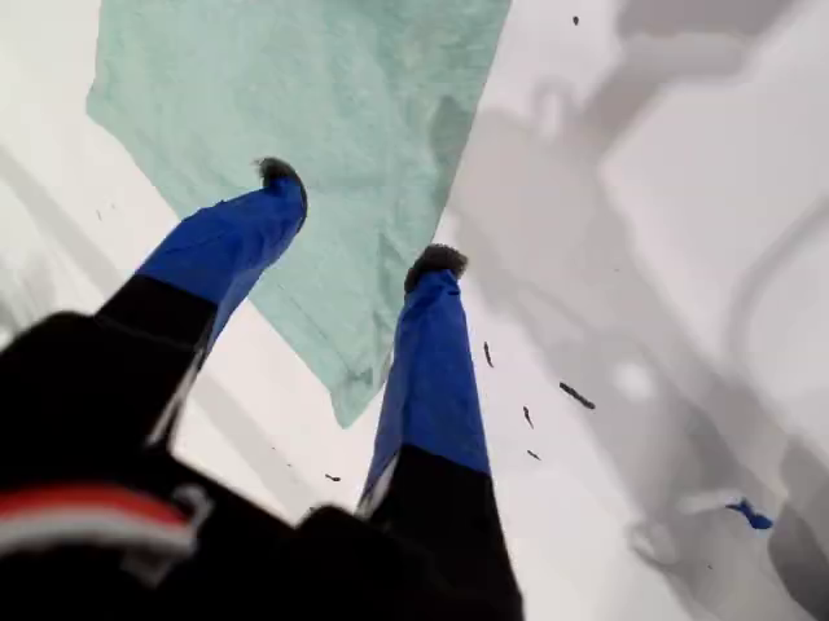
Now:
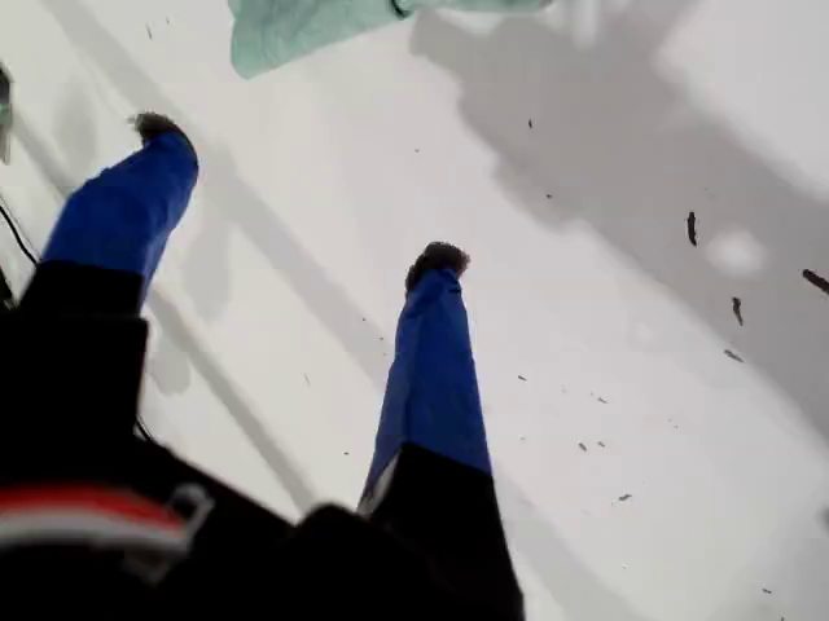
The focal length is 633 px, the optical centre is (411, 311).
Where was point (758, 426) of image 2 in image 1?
[555, 490]
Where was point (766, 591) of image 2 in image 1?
out of view
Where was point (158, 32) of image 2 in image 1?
[100, 212]
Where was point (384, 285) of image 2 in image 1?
[278, 402]
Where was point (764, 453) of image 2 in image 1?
[564, 512]
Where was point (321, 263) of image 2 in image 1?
[229, 388]
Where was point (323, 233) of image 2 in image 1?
[229, 362]
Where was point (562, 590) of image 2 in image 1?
out of view
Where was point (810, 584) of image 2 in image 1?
out of view
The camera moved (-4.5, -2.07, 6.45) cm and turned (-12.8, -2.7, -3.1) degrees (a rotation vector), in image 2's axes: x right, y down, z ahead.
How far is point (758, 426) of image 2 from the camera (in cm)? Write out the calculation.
In image 1: (555, 490)
Lens distortion: small
With the camera's turn undone = (555, 490) rotated by (12.8, 2.7, 3.1) degrees = (575, 353)
Shift in x = 575 - 758 = -183 px
Pixels from centre = 575 - 411 = 164 px
Depth = (focal length × move right - pixels from centre × move ahead) / shift = (633 × (-4.5) - 164 × 6.45) / (-183) = (-2848.5 - 1057.8) / (-183) = -3906.3 / (-183) = 21.3 cm
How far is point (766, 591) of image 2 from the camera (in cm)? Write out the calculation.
In image 1: out of view, so can't triangulate
Estimated depth ≈ 24.1 cm
